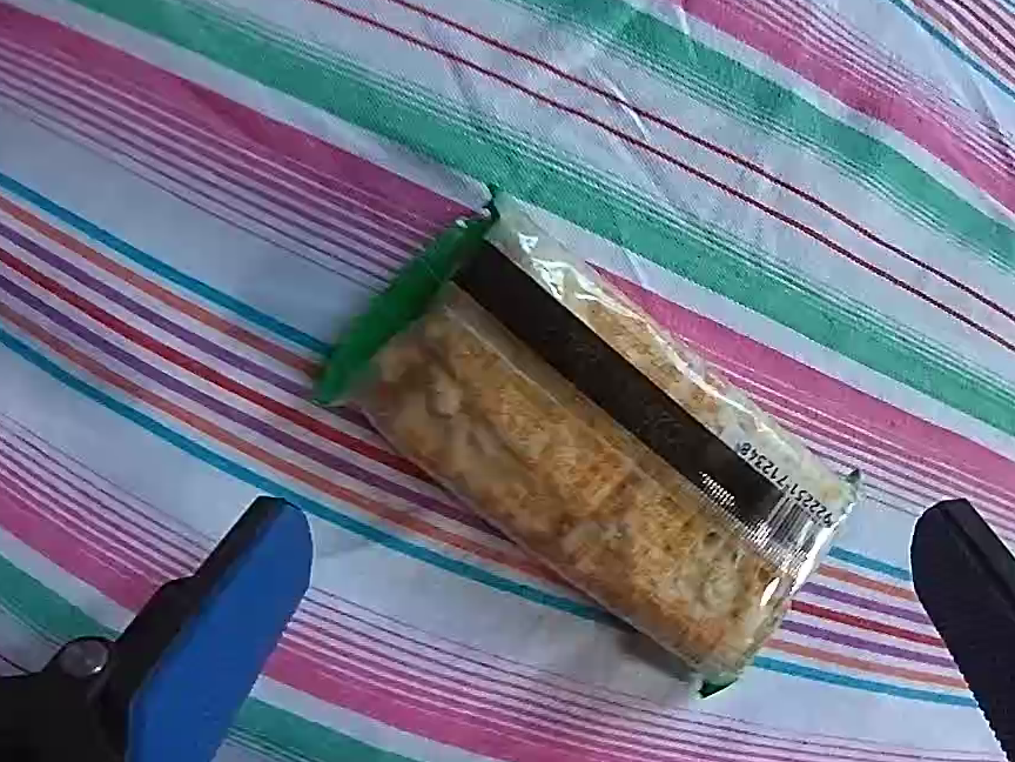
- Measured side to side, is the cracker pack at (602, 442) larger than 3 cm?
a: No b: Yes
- b
